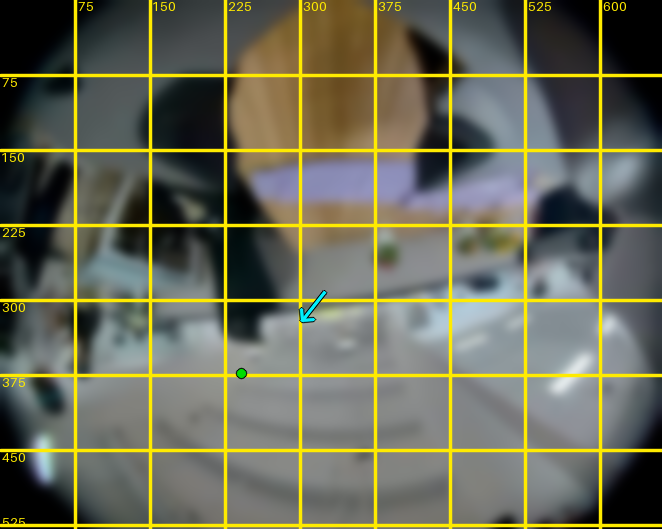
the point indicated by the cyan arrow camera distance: 6.09m
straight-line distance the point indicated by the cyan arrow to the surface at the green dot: 3.08m
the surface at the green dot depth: 4.47m
